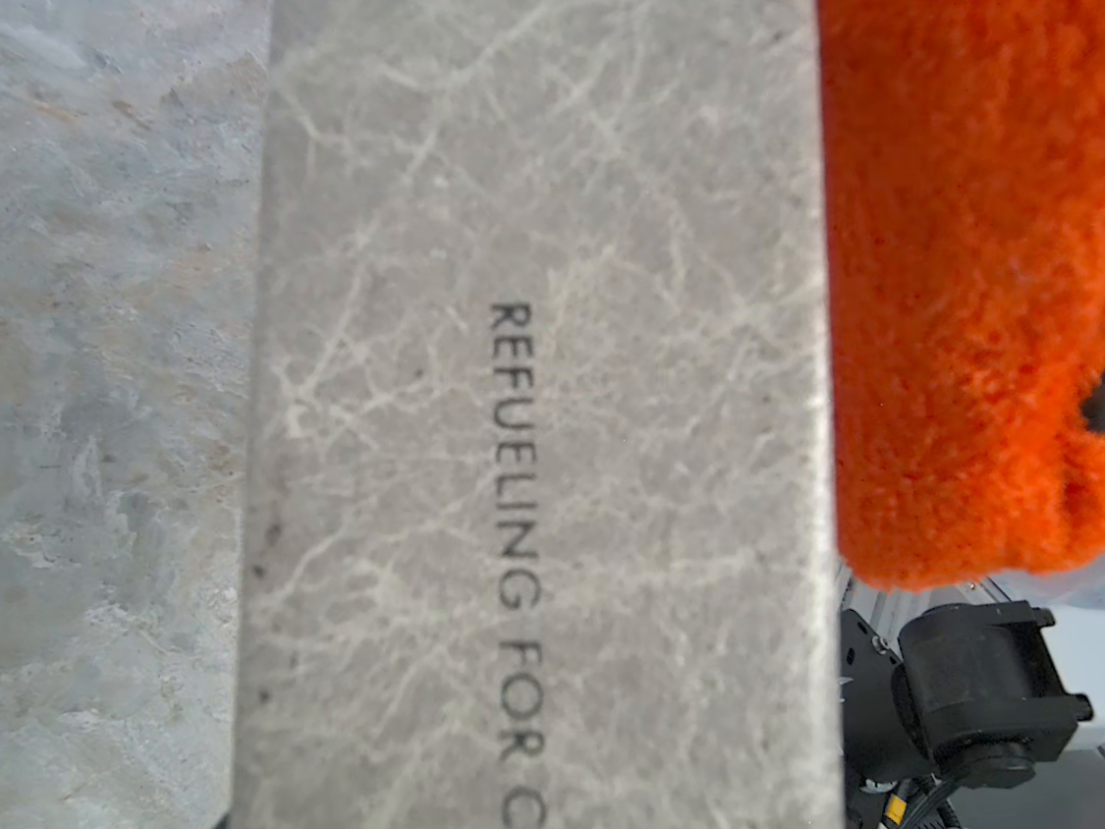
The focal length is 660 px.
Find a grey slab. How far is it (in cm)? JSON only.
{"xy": [534, 805], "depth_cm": 6.8}
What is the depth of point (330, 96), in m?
0.073
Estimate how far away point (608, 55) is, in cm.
7.2
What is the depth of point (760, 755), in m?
0.066
